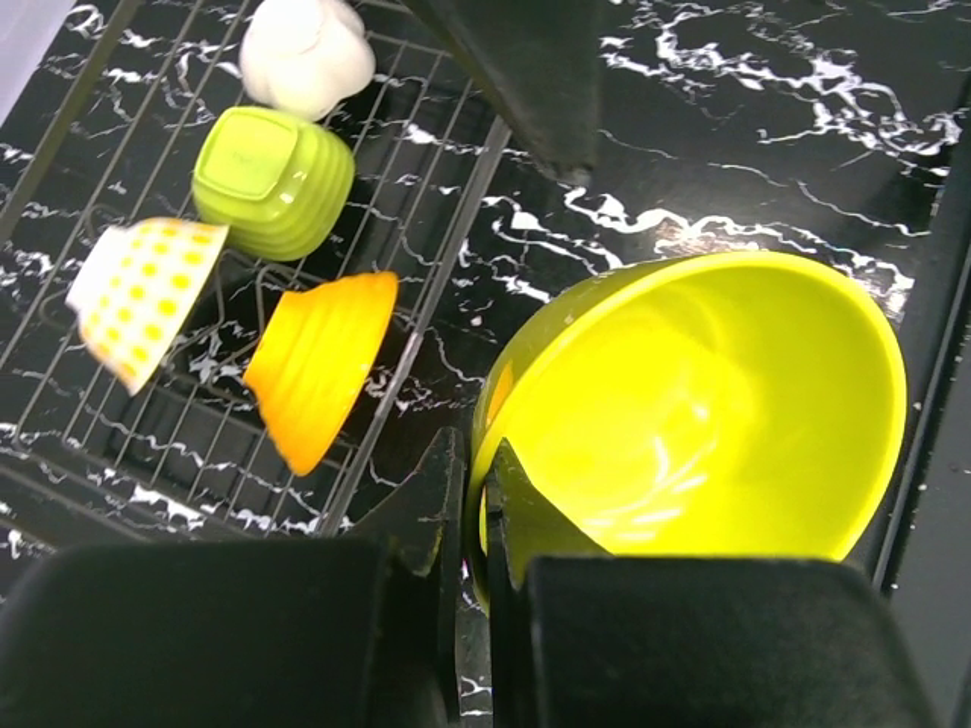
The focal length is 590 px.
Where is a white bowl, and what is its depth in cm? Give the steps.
Position in the image: (308, 53)
Edges: (238, 60), (373, 60)
Size in the image = 373 − 238 = 135 px
Real size ≈ 9.5 cm
Distance from the camera = focal length × real size / size in the image = 590 × 9.5 / 135 = 41.5 cm
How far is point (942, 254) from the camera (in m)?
0.384
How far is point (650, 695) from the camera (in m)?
0.037
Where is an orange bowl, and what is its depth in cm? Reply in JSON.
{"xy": [319, 364], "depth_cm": 29.8}
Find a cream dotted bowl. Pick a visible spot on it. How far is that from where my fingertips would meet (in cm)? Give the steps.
Where the fingertips would meet: at (480, 446), depth ≈ 14.9 cm
Cream dotted bowl: at (144, 296), depth ≈ 31.8 cm
Forward = object depth − fingertip depth = 31.8 − 14.9 = 16.9 cm
Right of the fingertips ≈ -18.4 cm
Down from the fingertips ≈ -5.9 cm
Distance = √(forward² + right² + down²) = √(16.9² + (-18.4)² + (-5.9)²) = 25.7 cm
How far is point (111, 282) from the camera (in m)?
0.319
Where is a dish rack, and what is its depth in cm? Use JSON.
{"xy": [440, 228], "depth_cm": 42.7}
